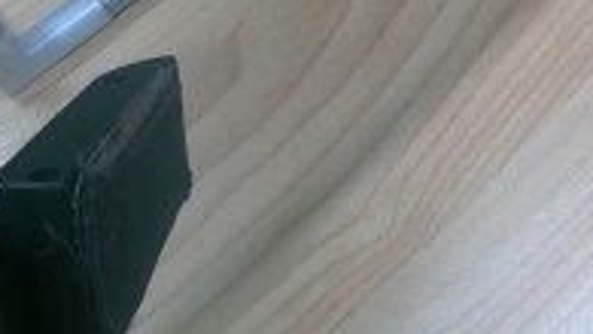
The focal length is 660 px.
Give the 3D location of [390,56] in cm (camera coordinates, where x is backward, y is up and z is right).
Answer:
(-19.9, 3.4, 2.9)

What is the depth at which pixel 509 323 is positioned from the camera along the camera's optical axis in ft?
0.588

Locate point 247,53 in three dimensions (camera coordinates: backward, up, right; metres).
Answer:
(-0.197, 0.034, -0.014)

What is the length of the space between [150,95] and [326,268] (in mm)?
95

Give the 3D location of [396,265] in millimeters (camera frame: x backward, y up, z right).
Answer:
(-182, -27, 28)

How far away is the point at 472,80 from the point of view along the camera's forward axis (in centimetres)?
19.8

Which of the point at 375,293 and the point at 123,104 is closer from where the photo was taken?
the point at 123,104

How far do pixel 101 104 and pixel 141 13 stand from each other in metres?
0.112

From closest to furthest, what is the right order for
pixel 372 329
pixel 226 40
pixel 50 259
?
pixel 50 259 < pixel 372 329 < pixel 226 40

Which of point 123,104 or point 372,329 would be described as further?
point 372,329

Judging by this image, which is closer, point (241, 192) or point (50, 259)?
point (50, 259)

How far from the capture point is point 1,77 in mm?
179

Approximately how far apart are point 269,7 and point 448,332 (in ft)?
0.356

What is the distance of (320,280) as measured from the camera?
181 millimetres

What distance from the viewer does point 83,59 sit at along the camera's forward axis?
19.5 centimetres

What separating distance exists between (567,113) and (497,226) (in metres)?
0.043

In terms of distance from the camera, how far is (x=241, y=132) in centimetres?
19.1

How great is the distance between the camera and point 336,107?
194 millimetres

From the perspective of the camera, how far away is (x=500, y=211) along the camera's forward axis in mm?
187

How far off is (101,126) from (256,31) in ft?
0.384

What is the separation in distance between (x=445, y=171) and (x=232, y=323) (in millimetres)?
72

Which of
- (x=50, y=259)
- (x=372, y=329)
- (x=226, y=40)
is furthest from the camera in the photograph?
(x=226, y=40)

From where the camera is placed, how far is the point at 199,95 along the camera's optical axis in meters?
0.193
